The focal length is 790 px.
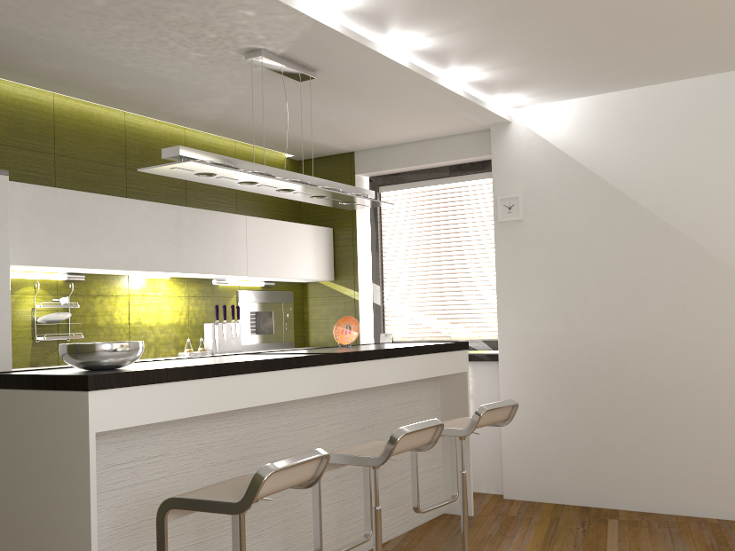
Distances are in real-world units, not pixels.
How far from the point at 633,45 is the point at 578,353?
2.02 m

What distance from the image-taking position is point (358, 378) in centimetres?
403

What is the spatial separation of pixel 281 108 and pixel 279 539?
2.70 m

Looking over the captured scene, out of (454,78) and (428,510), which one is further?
(454,78)

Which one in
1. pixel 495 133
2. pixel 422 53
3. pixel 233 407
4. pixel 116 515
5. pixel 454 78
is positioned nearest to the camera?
pixel 116 515

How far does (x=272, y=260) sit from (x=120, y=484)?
2985 millimetres

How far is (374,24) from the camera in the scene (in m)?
3.93

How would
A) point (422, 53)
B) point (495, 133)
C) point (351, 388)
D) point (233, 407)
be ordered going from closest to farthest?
point (233, 407) → point (351, 388) → point (422, 53) → point (495, 133)

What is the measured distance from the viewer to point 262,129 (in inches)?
222

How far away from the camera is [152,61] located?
164 inches

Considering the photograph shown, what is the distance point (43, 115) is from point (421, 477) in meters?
3.14

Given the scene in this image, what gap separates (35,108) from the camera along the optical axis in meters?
4.65

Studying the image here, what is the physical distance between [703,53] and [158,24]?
2983mm

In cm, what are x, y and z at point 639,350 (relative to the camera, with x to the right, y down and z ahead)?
(176, 49, 503)

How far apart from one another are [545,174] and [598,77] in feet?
2.60

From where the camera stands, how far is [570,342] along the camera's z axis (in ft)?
17.3

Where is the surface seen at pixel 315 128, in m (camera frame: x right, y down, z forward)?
(-0.37, -1.04, 5.62)

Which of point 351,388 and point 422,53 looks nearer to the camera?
point 351,388

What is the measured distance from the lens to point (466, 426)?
3.94 m

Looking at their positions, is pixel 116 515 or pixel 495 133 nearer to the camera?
pixel 116 515

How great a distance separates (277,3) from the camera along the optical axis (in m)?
3.44

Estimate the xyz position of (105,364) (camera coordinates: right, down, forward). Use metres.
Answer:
(-0.99, 0.34, 3.01)

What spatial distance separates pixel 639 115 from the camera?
16.7 ft
